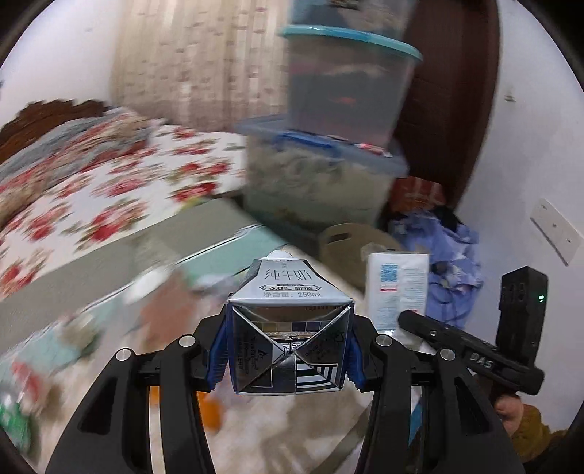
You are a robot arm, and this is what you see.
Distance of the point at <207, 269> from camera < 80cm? yes
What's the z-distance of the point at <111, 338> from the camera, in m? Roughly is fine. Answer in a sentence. Seen from the camera, the point at <111, 338> lies at a depth of 0.22m.
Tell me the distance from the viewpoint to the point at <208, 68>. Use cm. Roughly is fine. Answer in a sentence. The camera is separated from the point at <208, 68> by 101cm.
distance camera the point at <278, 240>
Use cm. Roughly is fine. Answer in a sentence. The point at <278, 240> has a depth from the camera of 44cm.
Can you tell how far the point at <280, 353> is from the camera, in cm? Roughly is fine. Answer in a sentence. Seen from the camera, the point at <280, 353> lies at a depth of 8cm.
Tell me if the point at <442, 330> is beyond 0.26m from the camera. no
